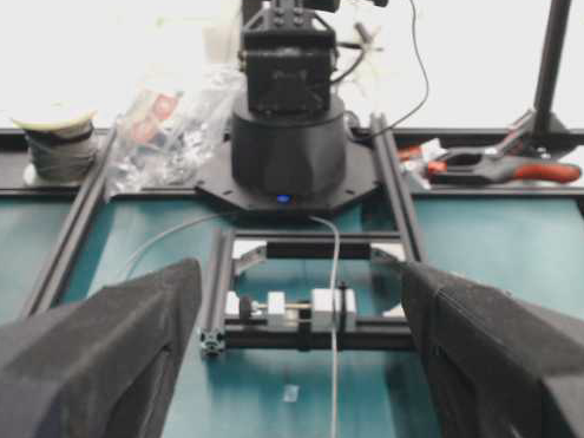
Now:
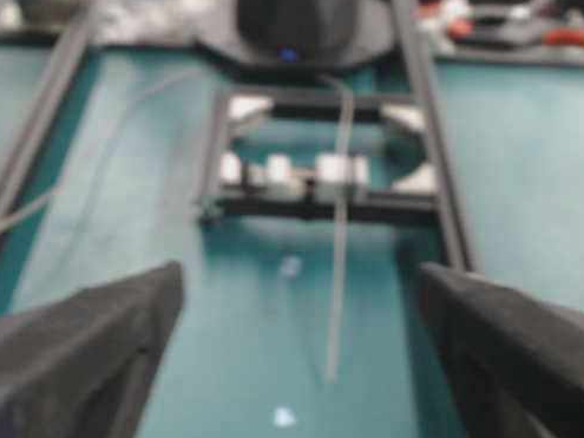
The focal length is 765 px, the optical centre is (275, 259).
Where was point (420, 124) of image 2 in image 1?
[403, 256]
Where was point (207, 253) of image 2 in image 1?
[212, 384]
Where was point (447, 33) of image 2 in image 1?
[426, 173]
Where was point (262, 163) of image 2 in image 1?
[261, 299]
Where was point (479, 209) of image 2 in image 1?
hidden
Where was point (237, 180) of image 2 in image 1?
[238, 314]
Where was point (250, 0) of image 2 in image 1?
[246, 153]
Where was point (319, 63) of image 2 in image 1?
[310, 205]
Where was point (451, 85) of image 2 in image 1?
[432, 219]
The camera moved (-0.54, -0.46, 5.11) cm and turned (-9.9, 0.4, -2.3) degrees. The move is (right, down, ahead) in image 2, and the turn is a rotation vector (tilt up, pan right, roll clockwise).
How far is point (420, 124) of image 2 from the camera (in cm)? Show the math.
In image 1: (403, 256)
Lens distortion: small
Corrected for the turn = (403, 256) rotated by (9.9, -0.4, 2.3) degrees = (402, 128)
Disparity in x = 402 - 420 = -18 px
Pixels from centre = 402 - 275 = 127 px
Depth = (focal length * move right - pixels from centre * move ahead) / disparity = (765 * (-0.54) - 127 * 5.11) / (-18) = (-413.1 - 648.97) / (-18) = -1062.07 / (-18) = 59.0 cm
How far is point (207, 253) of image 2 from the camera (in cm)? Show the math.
In image 1: (212, 384)
Lens distortion: small
Corrected for the turn = (212, 384) rotated by (9.9, -0.4, 2.3) degrees = (205, 248)
Disparity in y = 248 - 253 = -5 px, too small to triangulate
Depth by eye ~ 52.4 cm
